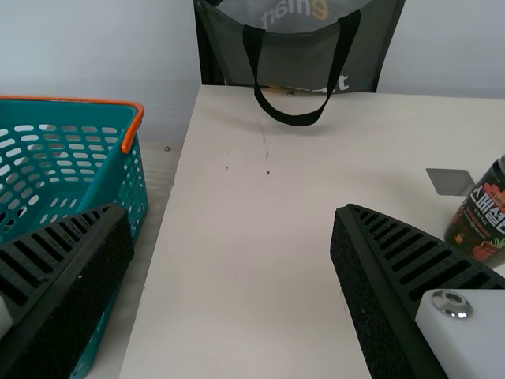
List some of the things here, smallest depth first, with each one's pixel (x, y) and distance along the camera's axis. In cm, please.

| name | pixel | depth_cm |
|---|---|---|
| dark beverage can | [477, 228] | 30.8 |
| gray shopping bag | [331, 46] | 38.9 |
| gray square patch | [446, 181] | 42.9 |
| teal plastic basket | [60, 158] | 52.7 |

